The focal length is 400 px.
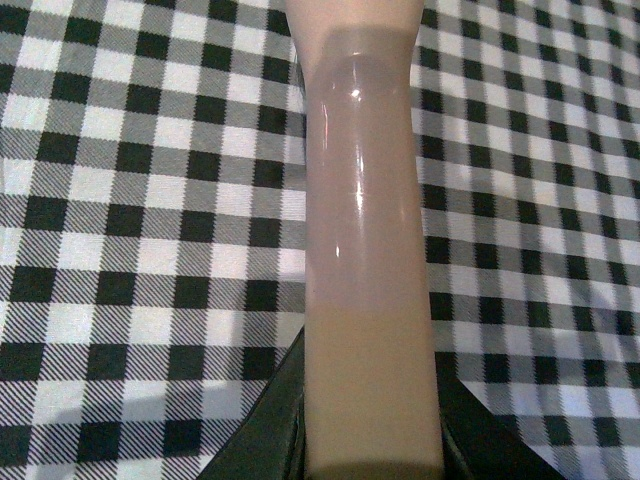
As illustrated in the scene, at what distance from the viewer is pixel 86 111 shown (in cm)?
11.9

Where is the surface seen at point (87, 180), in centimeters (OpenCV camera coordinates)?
(-6.8, -1.9, 11.5)

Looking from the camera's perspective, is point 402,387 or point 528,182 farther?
point 528,182

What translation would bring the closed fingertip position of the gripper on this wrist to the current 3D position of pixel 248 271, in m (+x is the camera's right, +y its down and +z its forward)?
(-0.029, -0.014, 0.020)

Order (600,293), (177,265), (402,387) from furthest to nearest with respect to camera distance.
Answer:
1. (600,293)
2. (177,265)
3. (402,387)

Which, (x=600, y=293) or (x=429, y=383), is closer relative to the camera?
(x=429, y=383)

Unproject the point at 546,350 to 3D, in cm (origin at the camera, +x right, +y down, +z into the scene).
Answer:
(7.8, 3.7, 13.6)

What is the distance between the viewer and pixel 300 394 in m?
0.073

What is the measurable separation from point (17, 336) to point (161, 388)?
4.0 cm

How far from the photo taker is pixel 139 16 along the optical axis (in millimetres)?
128

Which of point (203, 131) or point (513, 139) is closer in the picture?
point (203, 131)

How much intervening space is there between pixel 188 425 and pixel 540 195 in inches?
5.71

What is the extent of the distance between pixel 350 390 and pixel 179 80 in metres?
0.109

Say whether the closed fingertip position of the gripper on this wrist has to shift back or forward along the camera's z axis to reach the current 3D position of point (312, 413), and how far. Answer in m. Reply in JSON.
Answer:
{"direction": "back", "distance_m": 0.031}

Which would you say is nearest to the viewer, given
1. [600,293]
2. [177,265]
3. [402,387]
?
[402,387]

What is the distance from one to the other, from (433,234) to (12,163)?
0.130 m

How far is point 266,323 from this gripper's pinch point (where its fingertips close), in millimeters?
30

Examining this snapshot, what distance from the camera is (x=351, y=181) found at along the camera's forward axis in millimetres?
77

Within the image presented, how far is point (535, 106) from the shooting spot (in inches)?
6.37

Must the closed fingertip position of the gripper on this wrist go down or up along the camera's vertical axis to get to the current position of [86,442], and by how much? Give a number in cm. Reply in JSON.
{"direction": "down", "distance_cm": 2.9}

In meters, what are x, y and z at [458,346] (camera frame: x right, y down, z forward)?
(0.045, 0.033, 0.128)

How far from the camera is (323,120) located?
83 mm

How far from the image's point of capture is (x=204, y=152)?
12.3cm

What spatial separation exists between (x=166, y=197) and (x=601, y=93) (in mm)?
186

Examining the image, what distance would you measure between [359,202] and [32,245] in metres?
0.094

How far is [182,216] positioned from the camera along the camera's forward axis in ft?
0.389

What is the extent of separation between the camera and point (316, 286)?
0.075 metres
